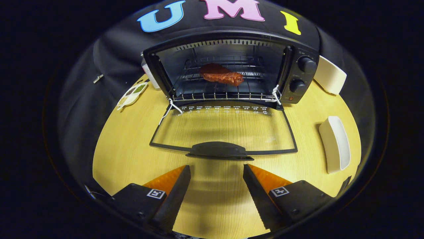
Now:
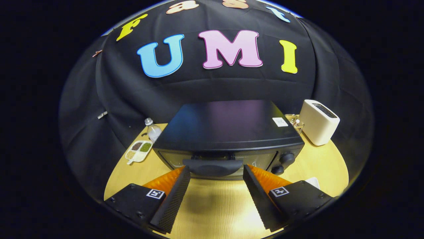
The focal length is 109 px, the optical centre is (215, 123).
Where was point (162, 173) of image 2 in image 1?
[150, 112]
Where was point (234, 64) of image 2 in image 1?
[236, 16]
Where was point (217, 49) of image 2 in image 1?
[218, 6]
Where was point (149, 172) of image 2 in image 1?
[138, 112]
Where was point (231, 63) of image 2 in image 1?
[232, 15]
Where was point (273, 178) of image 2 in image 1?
on the gripper
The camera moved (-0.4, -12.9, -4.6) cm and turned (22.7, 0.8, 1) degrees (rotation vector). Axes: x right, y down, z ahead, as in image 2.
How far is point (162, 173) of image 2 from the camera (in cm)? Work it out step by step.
Same point in image 1: (150, 112)
Lens distortion: too large to triangulate
Depth by eye ≈ 31.8 cm
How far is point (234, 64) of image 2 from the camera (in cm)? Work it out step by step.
Same point in image 1: (236, 16)
Lens distortion: too large to triangulate
Depth by eye ≈ 56.5 cm
